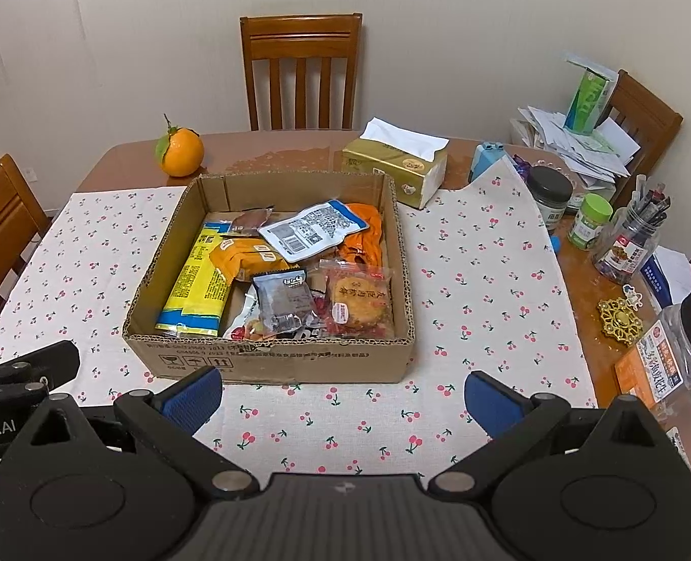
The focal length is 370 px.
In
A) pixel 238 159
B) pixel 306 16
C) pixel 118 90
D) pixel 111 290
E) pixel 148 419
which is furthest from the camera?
pixel 118 90

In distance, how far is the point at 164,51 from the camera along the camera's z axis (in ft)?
3.451

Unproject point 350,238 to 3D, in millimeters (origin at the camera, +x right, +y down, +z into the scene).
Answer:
(5, -47, 431)

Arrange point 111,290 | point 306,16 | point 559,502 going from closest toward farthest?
point 559,502, point 111,290, point 306,16

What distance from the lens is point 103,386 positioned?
1.089 ft

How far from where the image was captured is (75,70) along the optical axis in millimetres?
1039

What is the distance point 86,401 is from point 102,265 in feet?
0.662

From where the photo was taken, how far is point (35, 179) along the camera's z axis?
1413mm

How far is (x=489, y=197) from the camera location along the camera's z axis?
0.519 m

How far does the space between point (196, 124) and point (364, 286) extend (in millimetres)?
1254

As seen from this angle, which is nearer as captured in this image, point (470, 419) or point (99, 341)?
point (470, 419)

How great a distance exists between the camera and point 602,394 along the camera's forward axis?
340 mm

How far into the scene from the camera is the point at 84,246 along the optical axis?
46.5cm

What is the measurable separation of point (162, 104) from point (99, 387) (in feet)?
4.148

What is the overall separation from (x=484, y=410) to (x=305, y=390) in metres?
0.254

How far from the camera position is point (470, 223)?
20.13 inches

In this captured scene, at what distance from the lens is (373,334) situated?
14.21 inches

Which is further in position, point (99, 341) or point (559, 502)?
point (99, 341)

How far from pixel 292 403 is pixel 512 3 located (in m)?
1.345

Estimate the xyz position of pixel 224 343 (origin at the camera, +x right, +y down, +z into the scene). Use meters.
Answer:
(-0.096, 0.050, 0.289)

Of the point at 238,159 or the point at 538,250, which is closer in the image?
the point at 538,250

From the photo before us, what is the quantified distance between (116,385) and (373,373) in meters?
0.269

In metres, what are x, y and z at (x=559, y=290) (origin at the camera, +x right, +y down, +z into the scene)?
(0.268, 0.012, 0.418)
